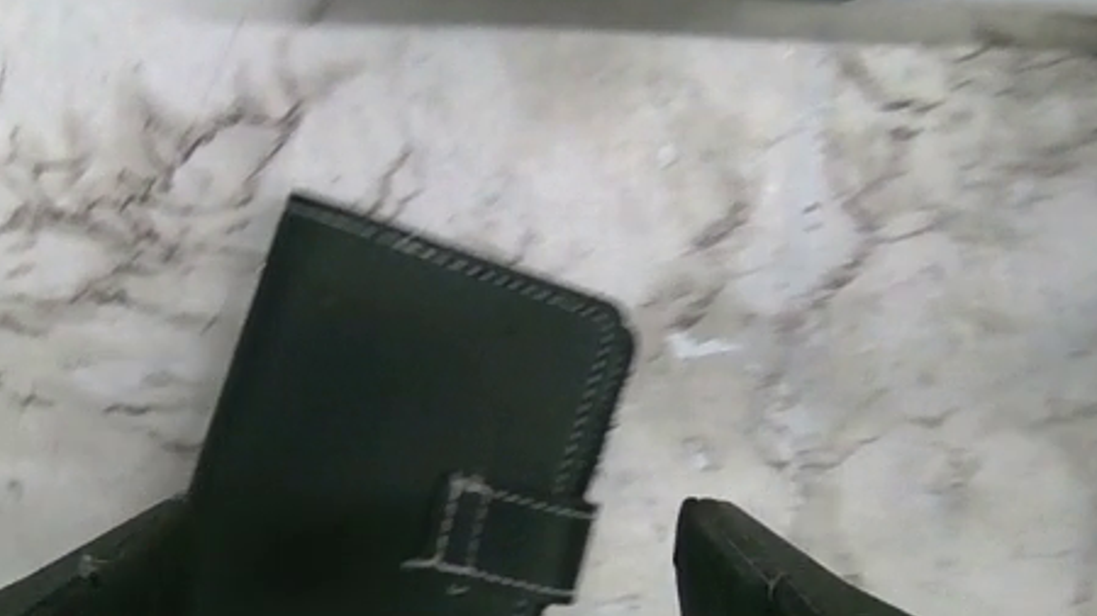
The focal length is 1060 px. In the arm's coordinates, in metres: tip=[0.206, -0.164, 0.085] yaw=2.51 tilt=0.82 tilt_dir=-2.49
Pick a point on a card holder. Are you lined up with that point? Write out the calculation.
Card holder: pixel (430, 366)
Going straight down, the gripper lands at: (361, 458)
Gap right in the image ≈ 0.013 m
Gap up in the image ≈ 0.017 m
Image right, in the arm's axes = (cos(yaw), sin(yaw)) = (cos(2.51), sin(2.51)) = (-0.807, 0.590)
Image up, in the arm's axes = (-sin(yaw), cos(yaw)) = (-0.590, -0.807)
Move = gap right * image right + gap up * image up = 0.013 * (-0.807, 0.590) + 0.017 * (-0.590, -0.807) = (-0.021, -0.006) m
Goal = tip + move = (0.206, -0.164) + (-0.021, -0.006) = (0.185, -0.170) m
Length of the move = sqrt((-0.021)^2 + (-0.006)^2) = 0.022 m
Lined up (within 0.02 m)? 0.022 >= 0.02, so no
